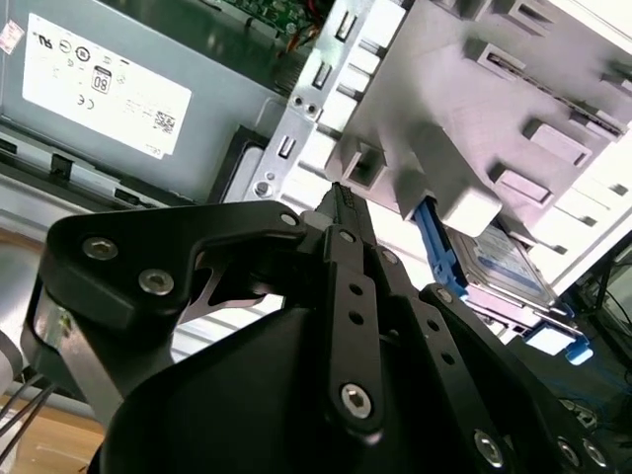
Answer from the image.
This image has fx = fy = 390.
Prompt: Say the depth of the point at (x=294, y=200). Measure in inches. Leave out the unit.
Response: 15.7

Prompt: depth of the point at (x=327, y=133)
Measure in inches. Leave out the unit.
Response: 14.1

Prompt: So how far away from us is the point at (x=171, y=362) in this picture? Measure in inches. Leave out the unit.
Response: 3.0

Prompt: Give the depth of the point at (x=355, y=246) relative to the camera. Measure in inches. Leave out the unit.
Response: 4.6

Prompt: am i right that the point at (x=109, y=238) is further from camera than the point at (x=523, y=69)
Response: No

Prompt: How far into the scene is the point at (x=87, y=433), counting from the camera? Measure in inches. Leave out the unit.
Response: 33.5

